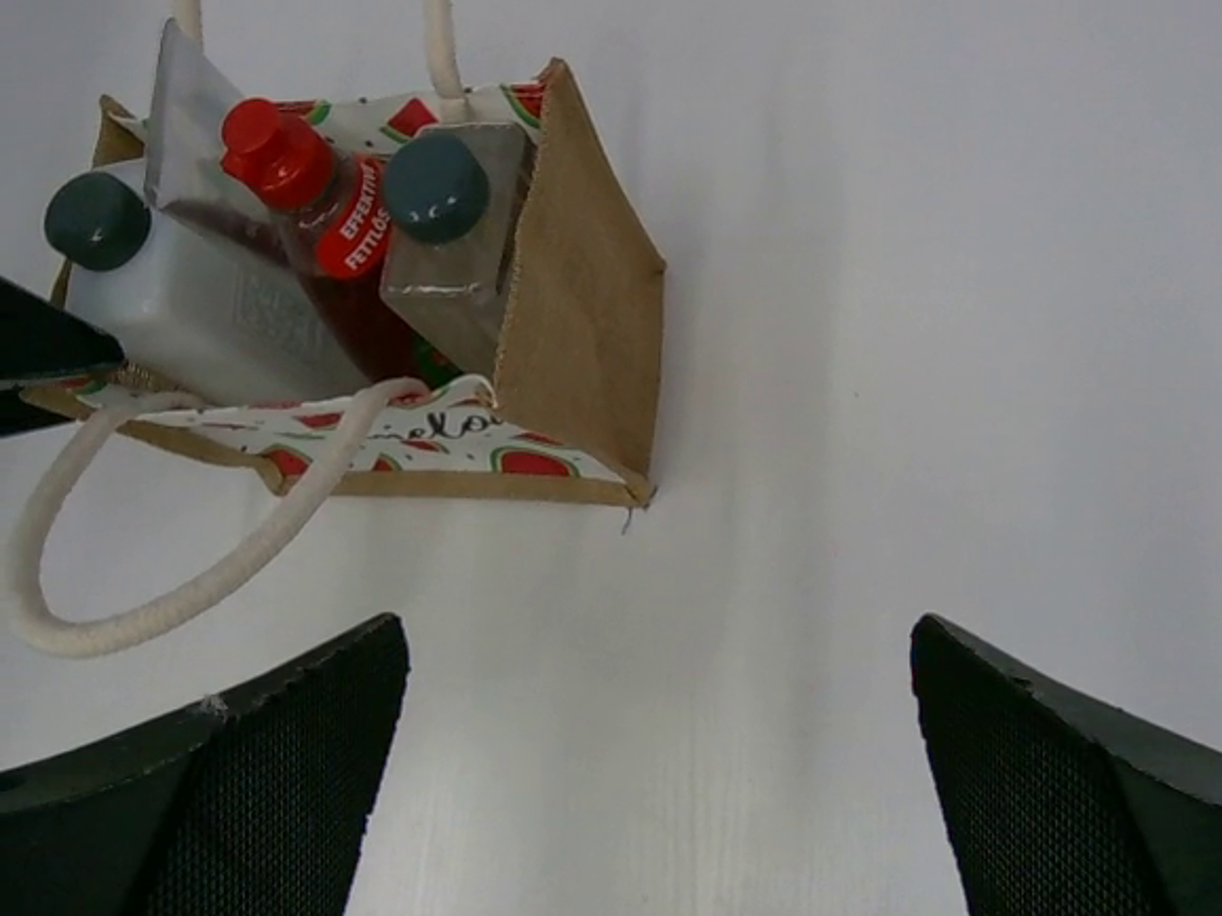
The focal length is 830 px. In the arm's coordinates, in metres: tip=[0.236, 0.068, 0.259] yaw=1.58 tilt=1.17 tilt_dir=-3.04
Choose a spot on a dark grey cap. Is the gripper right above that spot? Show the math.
Dark grey cap: at (96, 222)
Where the gripper would land: (776, 705)
Gap right in the image ≈ -0.229 m
Gap up in the image ≈ 0.165 m
Image right, in the arm's axes = (cos(yaw), sin(yaw)) = (cos(1.58), sin(1.58)) = (-0.009, 1.000)
Image up, in the arm's axes = (-sin(yaw), cos(yaw)) = (-1.000, -0.009)
Move = gap right * image right + gap up * image up = -0.229 * (-0.009, 1.000) + 0.165 * (-1.000, -0.009) = (-0.163, -0.230) m
New position = tip + move = (0.236, 0.068) + (-0.163, -0.230) = (0.073, -0.162) m
Distance to move = sqrt((-0.163)^2 + (-0.230)^2) = 0.282 m
Lined up (within 0.02 m)? 0.282 >= 0.02, so no
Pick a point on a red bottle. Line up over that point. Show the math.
Red bottle: at (321, 191)
Where the gripper would land: (776, 705)
Gap right in the image ≈ -0.133 m
Gap up in the image ≈ 0.161 m
Image right, in the arm's axes = (cos(yaw), sin(yaw)) = (cos(1.58), sin(1.58)) = (-0.009, 1.000)
Image up, in the arm's axes = (-sin(yaw), cos(yaw)) = (-1.000, -0.009)
Move = gap right * image right + gap up * image up = -0.133 * (-0.009, 1.000) + 0.161 * (-1.000, -0.009) = (-0.160, -0.134) m
New position = tip + move = (0.236, 0.068) + (-0.160, -0.134) = (0.076, -0.066) m
Distance to move = sqrt((-0.160)^2 + (-0.134)^2) = 0.209 m
Lined up before the move (within 0.02 m)? 0.209 >= 0.02, so no
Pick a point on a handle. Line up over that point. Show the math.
Handle: at (53, 634)
Where the gripper would land: (776, 705)
Gap right in the image ≈ -0.195 m
Gap up in the image ≈ 0.011 m
Image right, in the arm's axes = (cos(yaw), sin(yaw)) = (cos(1.58), sin(1.58)) = (-0.009, 1.000)
Image up, in the arm's axes = (-sin(yaw), cos(yaw)) = (-1.000, -0.009)
Move = gap right * image right + gap up * image up = -0.195 * (-0.009, 1.000) + 0.011 * (-1.000, -0.009) = (-0.009, -0.195) m
New position = tip + move = (0.236, 0.068) + (-0.009, -0.195) = (0.227, -0.127) m
Distance to move = sqrt((-0.009)^2 + (-0.195)^2) = 0.195 m
Lined up before the move (within 0.02 m)? 0.195 >= 0.02, so no
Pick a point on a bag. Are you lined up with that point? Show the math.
Bag: at (556, 427)
Where the gripper would land: (776, 705)
Gap right in the image ≈ -0.072 m
Gap up in the image ≈ 0.099 m
Image right, in the arm's axes = (cos(yaw), sin(yaw)) = (cos(1.58), sin(1.58)) = (-0.009, 1.000)
Image up, in the arm's axes = (-sin(yaw), cos(yaw)) = (-1.000, -0.009)
Move = gap right * image right + gap up * image up = -0.072 * (-0.009, 1.000) + 0.099 * (-1.000, -0.009) = (-0.098, -0.073) m
New position = tip + move = (0.236, 0.068) + (-0.098, -0.073) = (0.138, -0.005) m
Distance to move = sqrt((-0.098)^2 + (-0.073)^2) = 0.122 m
Lined up (within 0.02 m)? 0.122 >= 0.02, so no
